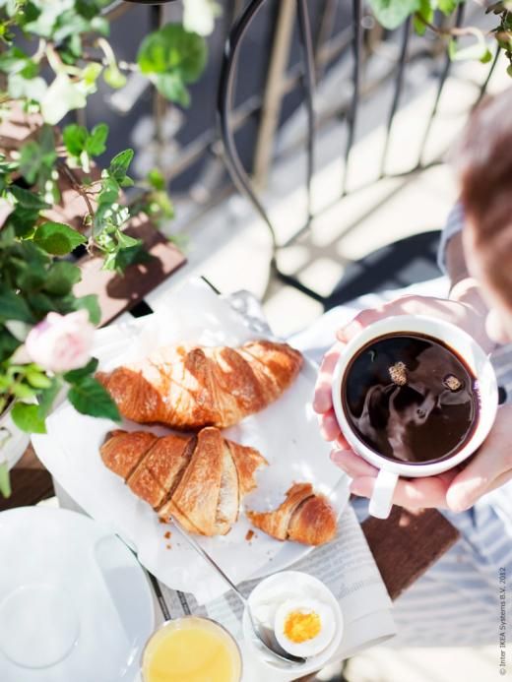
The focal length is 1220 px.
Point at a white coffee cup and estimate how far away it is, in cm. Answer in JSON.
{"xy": [474, 366], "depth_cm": 88.1}
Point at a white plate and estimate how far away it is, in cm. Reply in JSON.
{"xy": [257, 431], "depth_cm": 97.4}
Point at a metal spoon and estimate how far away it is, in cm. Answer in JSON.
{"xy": [255, 623], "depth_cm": 89.0}
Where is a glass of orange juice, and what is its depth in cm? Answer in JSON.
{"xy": [191, 652], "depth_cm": 87.7}
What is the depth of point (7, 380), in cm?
68.8
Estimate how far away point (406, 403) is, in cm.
88.1
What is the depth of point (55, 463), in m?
0.915
